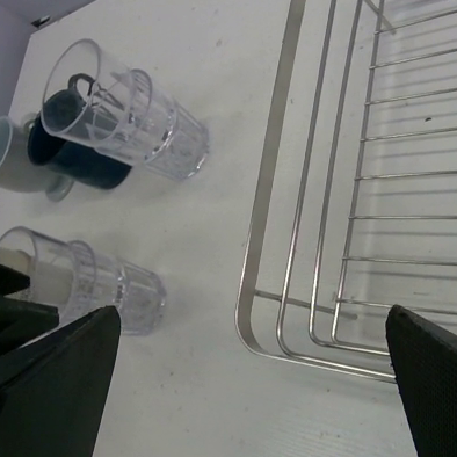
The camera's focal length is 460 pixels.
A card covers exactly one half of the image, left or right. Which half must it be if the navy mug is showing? right
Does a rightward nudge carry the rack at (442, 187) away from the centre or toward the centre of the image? away from the centre
